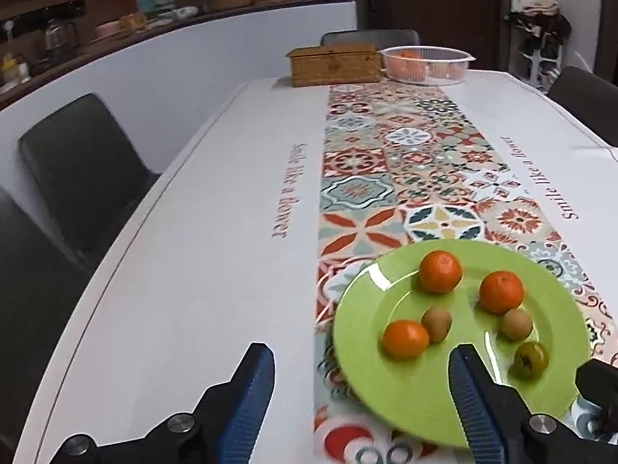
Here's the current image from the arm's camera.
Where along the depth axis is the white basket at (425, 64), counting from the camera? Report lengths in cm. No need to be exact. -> The camera is 92 centimeters from the white basket at (425, 64).
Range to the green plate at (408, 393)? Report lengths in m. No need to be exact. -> Around 0.27 meters.
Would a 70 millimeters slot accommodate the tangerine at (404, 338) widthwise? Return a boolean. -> true
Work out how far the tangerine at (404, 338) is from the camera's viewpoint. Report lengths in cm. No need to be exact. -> About 29 centimeters.
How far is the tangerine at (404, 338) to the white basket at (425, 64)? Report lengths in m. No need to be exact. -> Best guess: 0.87 meters.
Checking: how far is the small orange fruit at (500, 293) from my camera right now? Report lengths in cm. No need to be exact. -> Its depth is about 31 centimeters.
